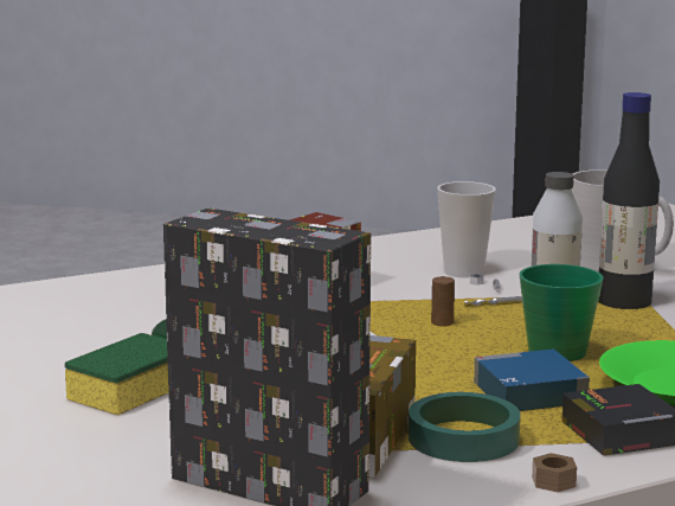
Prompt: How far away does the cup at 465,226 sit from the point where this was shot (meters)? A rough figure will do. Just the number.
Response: 1.6

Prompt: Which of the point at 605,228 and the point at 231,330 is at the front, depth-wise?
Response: point at 231,330

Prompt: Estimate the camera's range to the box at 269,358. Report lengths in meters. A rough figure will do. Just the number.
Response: 1.0

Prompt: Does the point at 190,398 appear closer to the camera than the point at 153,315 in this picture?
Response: yes

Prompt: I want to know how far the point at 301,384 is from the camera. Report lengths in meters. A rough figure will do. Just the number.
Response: 1.0

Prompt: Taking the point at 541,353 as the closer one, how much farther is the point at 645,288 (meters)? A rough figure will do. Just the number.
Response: 0.2

